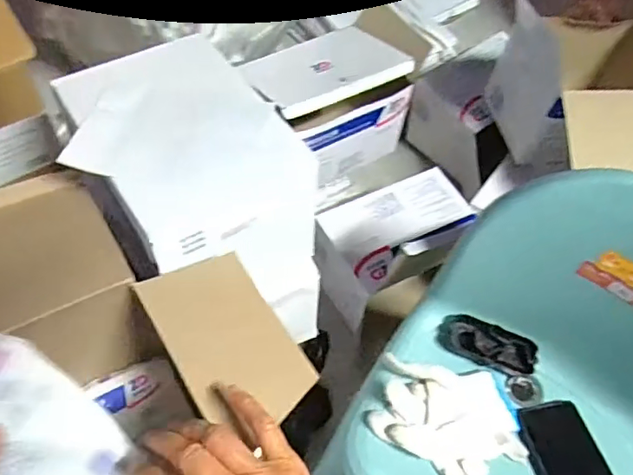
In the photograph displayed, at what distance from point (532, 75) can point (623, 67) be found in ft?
0.80

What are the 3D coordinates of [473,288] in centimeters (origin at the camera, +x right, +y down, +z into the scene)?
(19.9, 6.4, 69.4)

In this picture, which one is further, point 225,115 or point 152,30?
point 152,30

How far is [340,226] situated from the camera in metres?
0.88

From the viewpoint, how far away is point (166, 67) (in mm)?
610

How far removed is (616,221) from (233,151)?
0.41 meters

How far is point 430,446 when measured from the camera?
2.000 feet

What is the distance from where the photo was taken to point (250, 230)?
0.57 meters

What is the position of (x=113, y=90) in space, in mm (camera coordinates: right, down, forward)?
(-218, -158, 587)

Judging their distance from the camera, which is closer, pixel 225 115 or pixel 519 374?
pixel 225 115

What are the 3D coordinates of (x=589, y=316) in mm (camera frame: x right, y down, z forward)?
(317, 92, 635)

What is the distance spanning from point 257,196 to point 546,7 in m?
0.95

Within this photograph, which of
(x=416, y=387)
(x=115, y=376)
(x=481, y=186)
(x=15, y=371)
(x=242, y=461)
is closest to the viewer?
(x=242, y=461)

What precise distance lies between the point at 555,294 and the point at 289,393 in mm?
377

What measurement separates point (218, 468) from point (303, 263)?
338 mm

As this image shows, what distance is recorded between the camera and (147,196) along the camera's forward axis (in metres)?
0.54

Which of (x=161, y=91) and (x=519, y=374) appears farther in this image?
(x=519, y=374)

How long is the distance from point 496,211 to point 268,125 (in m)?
0.29

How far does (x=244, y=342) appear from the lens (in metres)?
0.47

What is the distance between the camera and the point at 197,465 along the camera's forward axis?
0.35m

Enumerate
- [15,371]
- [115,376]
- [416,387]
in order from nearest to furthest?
1. [15,371]
2. [115,376]
3. [416,387]

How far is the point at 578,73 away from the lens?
1.03m

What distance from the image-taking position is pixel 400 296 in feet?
3.38
